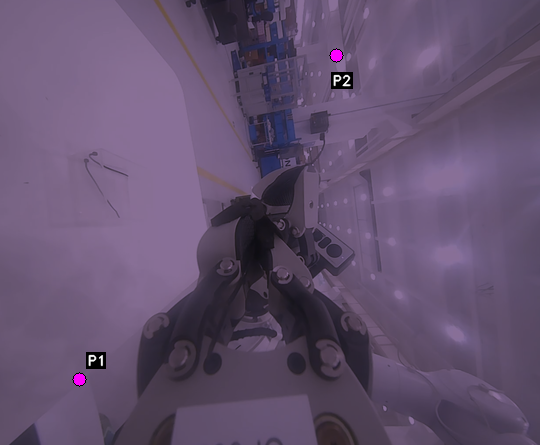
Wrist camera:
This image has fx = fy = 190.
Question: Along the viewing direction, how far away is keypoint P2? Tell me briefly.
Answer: 7.43 m from the camera.

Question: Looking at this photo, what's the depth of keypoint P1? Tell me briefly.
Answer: Roughly 0.22 m from the viewpoint.

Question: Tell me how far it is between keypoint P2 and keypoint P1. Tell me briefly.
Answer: About 9.98 m.

